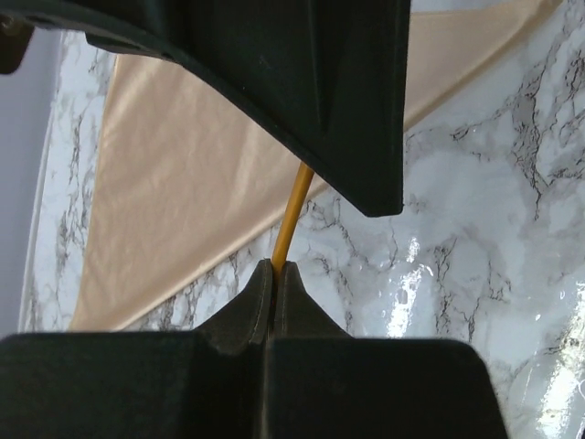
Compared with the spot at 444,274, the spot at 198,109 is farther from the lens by 12.3 cm.
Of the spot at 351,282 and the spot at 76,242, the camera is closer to the spot at 351,282.
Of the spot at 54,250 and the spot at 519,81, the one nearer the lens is the spot at 519,81.
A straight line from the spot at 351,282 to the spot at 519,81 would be 19.5 cm long.
